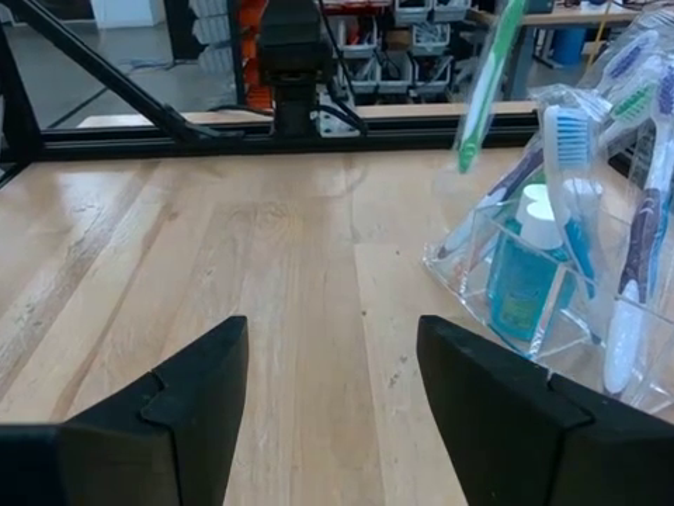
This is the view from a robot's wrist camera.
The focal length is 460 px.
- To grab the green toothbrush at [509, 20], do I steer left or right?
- Right, no doubt.
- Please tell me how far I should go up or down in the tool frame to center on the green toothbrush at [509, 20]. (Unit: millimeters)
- Move 94 millimeters up.
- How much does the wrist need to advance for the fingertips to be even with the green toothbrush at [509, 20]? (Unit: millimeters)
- 223 millimeters in the pointing direction.
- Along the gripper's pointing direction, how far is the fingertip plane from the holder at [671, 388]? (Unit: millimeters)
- It's 128 millimeters.
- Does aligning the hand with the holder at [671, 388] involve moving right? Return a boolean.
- true
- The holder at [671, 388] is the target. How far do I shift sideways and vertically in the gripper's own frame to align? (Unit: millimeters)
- Move 219 millimeters right and 114 millimeters down.
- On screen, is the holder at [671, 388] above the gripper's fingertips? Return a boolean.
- False.
